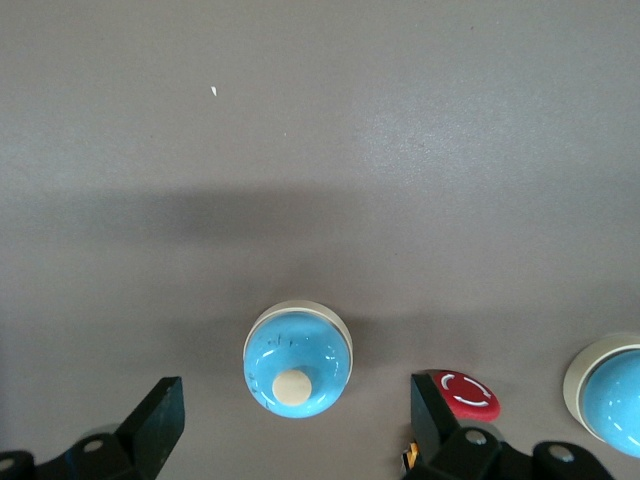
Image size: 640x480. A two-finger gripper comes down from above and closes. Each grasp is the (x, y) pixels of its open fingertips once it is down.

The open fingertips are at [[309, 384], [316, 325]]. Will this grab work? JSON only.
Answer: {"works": false, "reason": "too_narrow"}

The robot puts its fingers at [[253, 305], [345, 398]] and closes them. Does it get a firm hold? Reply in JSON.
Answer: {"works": true}

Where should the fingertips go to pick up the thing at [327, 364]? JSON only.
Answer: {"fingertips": [[233, 336], [367, 369]]}

